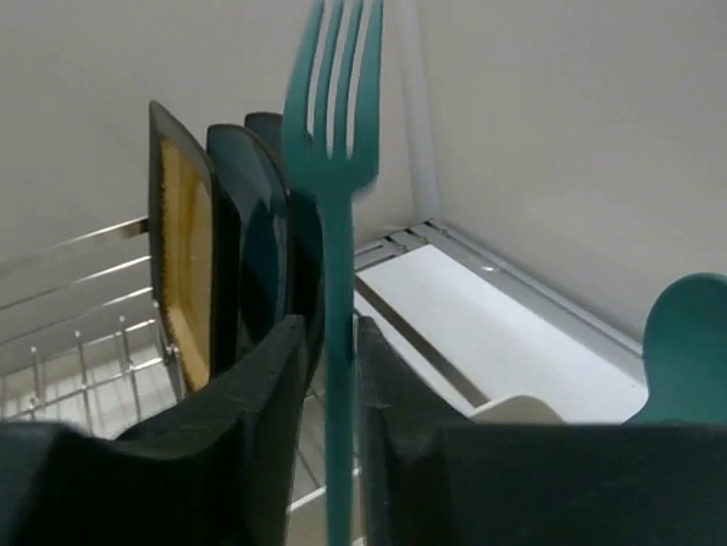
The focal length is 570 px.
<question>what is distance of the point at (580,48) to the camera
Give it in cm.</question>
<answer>43.9 cm.</answer>
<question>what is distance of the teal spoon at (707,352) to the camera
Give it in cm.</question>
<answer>15.4 cm.</answer>
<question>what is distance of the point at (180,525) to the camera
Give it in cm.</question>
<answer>5.2 cm.</answer>
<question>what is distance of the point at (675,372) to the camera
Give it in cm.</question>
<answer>16.2 cm.</answer>
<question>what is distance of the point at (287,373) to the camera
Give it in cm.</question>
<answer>10.5 cm.</answer>
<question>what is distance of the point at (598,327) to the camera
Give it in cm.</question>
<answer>51.2 cm.</answer>
